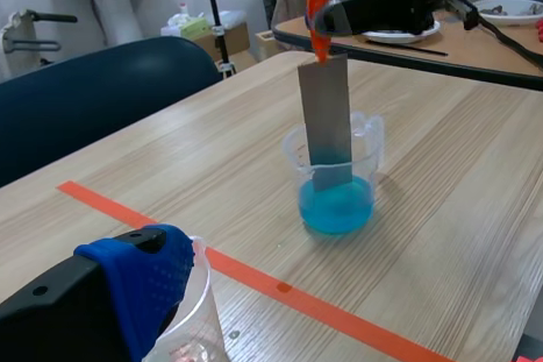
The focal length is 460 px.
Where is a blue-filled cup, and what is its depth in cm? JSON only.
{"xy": [335, 192], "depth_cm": 42.0}
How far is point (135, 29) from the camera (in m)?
2.36
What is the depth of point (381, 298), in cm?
38.2
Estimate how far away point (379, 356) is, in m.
0.34
